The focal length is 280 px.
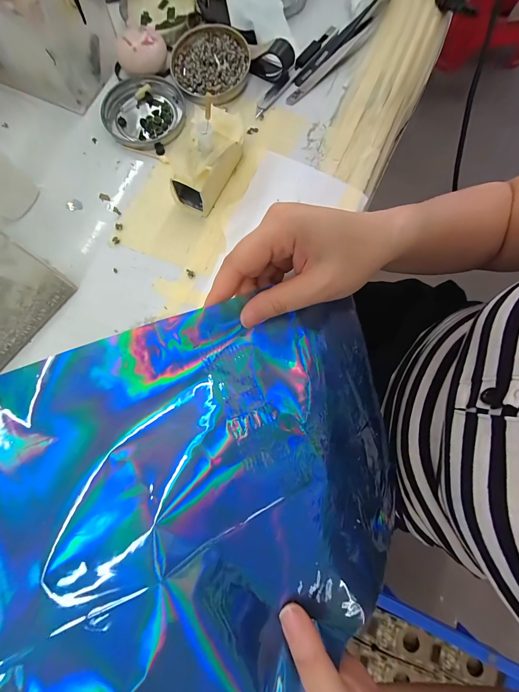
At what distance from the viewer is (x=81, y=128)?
0.272 metres

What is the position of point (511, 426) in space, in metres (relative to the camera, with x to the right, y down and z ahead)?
(0.158, 0.051, 0.177)

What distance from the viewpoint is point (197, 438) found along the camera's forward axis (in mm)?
172

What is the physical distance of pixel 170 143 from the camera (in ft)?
0.884

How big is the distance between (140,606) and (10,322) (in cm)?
22.9

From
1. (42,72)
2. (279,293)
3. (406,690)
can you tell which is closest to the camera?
(279,293)

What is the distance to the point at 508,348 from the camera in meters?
0.193

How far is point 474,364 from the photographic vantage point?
0.214 meters

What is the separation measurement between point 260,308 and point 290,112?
233 millimetres

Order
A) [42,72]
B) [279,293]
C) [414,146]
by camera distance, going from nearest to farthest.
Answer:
1. [279,293]
2. [42,72]
3. [414,146]

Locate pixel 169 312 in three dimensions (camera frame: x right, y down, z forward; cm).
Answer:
(-7.9, -2.8, 23.7)

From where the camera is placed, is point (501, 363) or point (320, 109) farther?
point (320, 109)

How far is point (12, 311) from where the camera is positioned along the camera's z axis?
22.8 cm

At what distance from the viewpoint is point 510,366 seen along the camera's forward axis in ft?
0.620

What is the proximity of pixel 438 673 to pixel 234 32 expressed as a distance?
867 mm

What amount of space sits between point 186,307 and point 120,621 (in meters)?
0.201

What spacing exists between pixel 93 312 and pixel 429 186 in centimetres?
179.0

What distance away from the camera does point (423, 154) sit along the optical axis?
4.362 ft

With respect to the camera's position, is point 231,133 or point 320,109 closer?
point 231,133

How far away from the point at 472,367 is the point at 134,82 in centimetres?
41.3

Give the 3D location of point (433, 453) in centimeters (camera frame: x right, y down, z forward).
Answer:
(17.2, 10.7, 27.9)

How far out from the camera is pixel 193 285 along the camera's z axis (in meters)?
0.242
